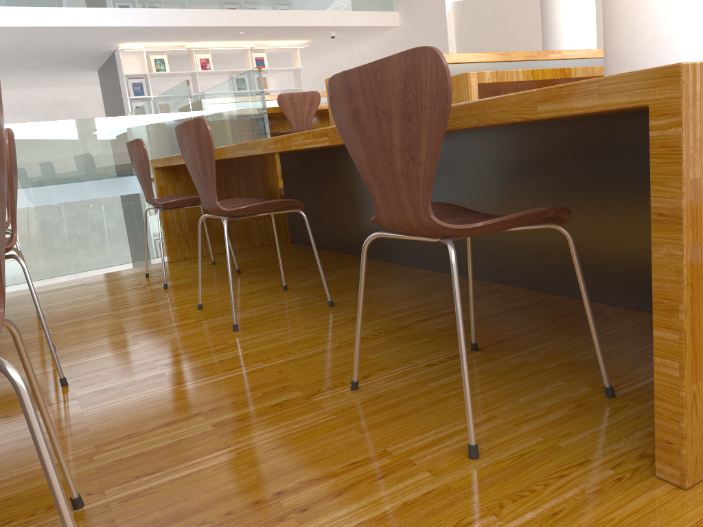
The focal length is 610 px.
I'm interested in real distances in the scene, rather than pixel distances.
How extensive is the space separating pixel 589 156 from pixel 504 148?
1.14ft

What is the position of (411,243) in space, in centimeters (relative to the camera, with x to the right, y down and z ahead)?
(26, -9, 267)

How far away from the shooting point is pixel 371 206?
2900mm

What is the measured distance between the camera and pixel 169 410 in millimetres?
1400

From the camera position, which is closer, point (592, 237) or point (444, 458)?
point (444, 458)

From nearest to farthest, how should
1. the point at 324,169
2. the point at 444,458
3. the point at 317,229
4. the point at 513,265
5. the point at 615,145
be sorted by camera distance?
the point at 444,458 < the point at 615,145 < the point at 513,265 < the point at 324,169 < the point at 317,229

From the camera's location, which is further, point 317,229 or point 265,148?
point 317,229

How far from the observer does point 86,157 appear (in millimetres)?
3333

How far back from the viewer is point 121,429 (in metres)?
1.33

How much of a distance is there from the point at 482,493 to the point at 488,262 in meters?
1.39

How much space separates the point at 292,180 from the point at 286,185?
0.09 m

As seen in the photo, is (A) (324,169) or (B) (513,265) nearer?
(B) (513,265)

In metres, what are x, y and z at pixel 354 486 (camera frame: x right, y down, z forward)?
(0.01, 0.37, 1.00)

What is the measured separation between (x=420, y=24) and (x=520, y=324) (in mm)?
8311

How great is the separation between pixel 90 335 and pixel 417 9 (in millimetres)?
8297

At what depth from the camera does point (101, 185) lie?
3388 millimetres

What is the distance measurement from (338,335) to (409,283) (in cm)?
64

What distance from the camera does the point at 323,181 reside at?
3279 mm

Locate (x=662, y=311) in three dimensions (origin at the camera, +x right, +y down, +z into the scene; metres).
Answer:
(0.44, 0.07, 0.87)

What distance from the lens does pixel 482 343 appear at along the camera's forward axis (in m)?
1.62

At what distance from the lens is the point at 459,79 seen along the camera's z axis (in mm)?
2537

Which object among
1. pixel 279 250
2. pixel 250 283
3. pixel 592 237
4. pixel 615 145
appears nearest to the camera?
pixel 615 145

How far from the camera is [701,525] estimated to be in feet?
2.67
